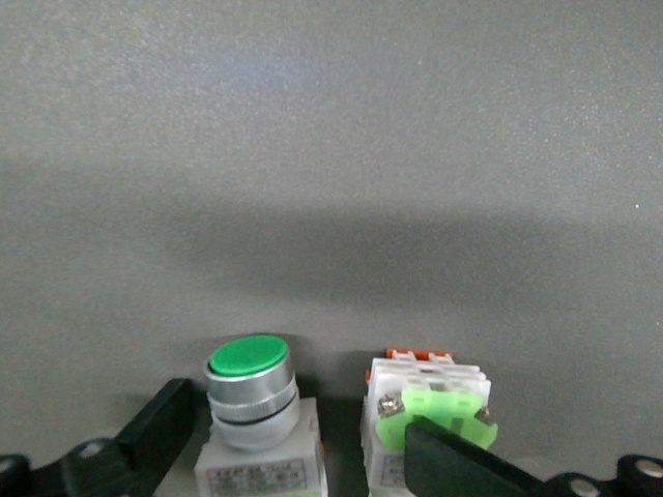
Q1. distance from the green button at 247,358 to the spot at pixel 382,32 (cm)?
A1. 11 cm.

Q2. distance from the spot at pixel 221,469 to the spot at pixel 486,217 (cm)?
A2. 11 cm.

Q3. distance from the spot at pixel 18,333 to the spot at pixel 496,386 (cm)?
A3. 17 cm.

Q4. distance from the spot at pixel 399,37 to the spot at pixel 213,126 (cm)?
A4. 6 cm.

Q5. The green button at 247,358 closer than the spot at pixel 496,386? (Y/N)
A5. Y.

